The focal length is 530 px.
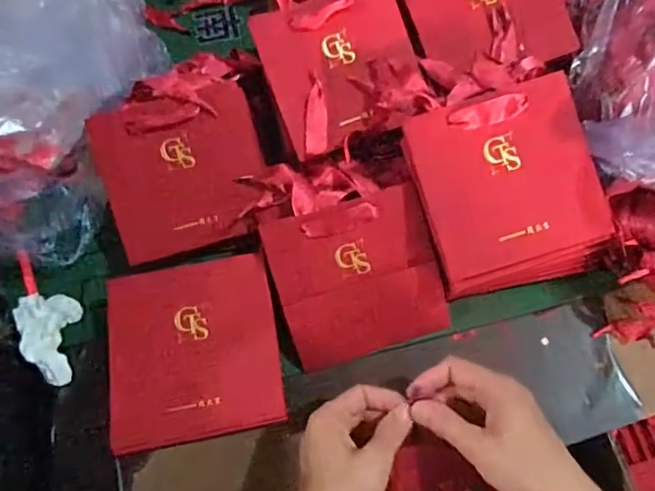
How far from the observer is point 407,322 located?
0.477 m

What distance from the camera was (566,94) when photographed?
1.375 feet

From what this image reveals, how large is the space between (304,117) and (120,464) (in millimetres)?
338

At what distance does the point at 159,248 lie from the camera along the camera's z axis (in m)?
0.489

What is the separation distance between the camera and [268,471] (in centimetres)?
46.4

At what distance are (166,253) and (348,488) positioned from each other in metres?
0.258

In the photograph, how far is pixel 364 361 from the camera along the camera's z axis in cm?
48.3

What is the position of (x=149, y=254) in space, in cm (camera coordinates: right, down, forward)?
(-16.2, 0.8, 48.9)

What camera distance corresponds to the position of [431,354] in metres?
0.485

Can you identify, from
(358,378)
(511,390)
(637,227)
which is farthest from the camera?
(358,378)

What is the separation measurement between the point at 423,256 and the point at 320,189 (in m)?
0.108

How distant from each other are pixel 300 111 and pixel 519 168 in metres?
0.202

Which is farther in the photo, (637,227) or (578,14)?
(578,14)

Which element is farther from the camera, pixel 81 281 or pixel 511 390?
pixel 81 281

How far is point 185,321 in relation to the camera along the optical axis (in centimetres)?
45.5

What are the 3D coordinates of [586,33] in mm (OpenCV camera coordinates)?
(251, -206, 488)

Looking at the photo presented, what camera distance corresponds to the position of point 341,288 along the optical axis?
464 mm

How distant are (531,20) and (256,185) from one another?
1.040ft

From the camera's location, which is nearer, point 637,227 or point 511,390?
point 511,390

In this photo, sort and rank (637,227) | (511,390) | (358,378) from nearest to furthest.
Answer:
(511,390), (637,227), (358,378)

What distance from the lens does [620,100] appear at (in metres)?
0.444

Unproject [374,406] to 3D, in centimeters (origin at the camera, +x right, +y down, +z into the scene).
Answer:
(3.7, 12.5, 41.9)

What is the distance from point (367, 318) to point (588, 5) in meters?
0.369
